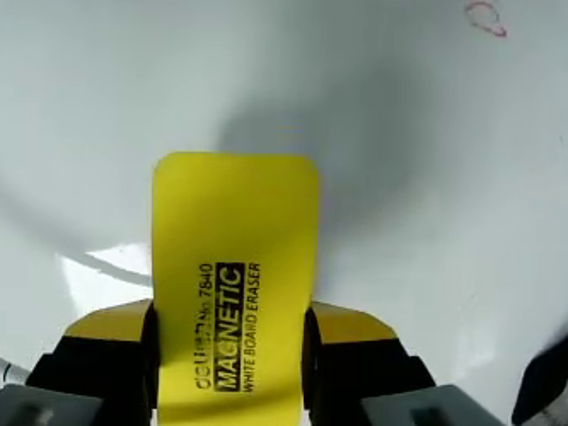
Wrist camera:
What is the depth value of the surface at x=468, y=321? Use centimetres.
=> 20.5cm
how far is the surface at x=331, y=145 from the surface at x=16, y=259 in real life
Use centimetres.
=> 18.0cm
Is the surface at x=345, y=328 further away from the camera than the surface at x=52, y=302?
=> No
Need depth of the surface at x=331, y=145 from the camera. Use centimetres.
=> 17.4cm
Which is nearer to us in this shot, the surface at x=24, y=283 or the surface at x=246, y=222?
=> The surface at x=246, y=222
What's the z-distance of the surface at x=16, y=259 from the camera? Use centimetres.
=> 15.6cm
